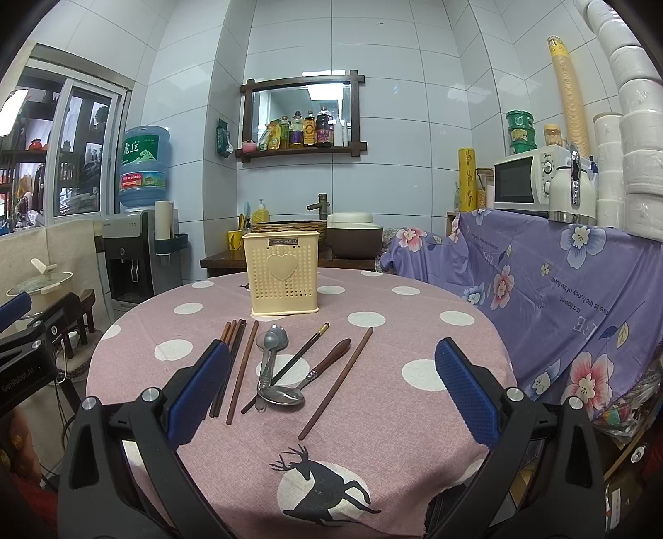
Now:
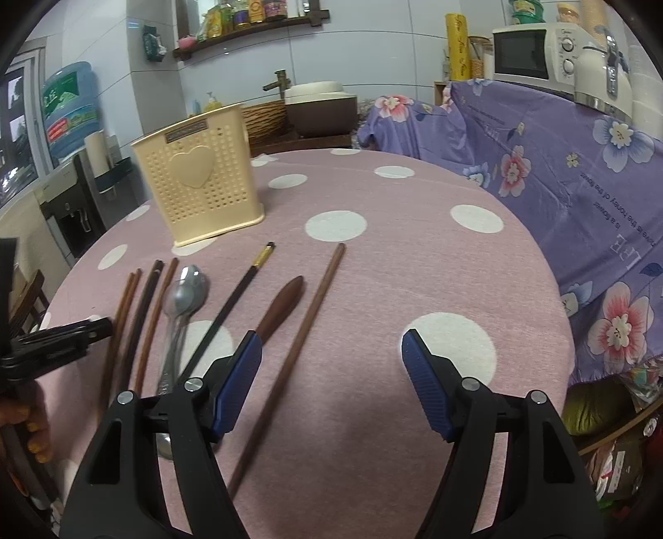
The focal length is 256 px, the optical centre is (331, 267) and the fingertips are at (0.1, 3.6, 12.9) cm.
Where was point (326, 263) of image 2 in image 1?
[362, 336]
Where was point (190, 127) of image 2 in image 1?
[286, 240]
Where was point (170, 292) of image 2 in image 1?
[263, 336]
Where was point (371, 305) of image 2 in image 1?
[387, 355]
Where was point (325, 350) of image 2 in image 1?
[362, 371]
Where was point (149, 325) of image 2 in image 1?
[245, 352]
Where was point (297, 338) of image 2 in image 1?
[347, 365]
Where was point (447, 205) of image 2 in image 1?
[438, 312]
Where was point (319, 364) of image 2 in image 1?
[360, 376]
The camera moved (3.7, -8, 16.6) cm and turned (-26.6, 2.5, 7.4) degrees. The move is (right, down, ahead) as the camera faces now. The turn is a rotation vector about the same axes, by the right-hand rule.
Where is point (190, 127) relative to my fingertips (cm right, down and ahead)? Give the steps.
In image 1: (286, 240)
Lens distortion: too large to triangulate
Depth ≈ 21.7 cm
Right of the camera ≈ -15.5 cm
Down from the camera ≈ -15.3 cm
Offset = (right, down, depth) − fingertips = (-15.5, -15.3, 21.7) − (0.1, 3.6, 12.9) = (-15.6, -18.9, 8.8) cm
Would the fingertips close on that exact spot? no
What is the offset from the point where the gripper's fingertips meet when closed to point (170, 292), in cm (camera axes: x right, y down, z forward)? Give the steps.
In image 1: (263, 336)
Lens distortion: too large to triangulate
Depth ≈ 20.8 cm
Right of the camera ≈ -15.4 cm
Down from the camera ≈ 2.3 cm
Offset = (right, down, depth) − fingertips = (-15.4, 2.3, 20.8) − (0.1, 3.6, 12.9) = (-15.5, -1.3, 7.9) cm
Would the fingertips close on that exact spot? no
